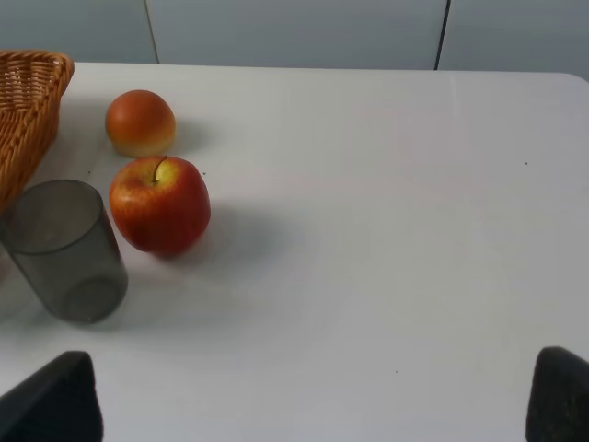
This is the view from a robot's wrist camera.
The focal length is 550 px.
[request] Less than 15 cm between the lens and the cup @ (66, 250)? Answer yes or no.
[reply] No.
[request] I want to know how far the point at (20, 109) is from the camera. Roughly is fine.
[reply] About 58 cm.
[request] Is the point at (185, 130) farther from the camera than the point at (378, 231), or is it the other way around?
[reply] The point at (185, 130).
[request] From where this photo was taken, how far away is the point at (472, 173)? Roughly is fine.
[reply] About 53 cm.
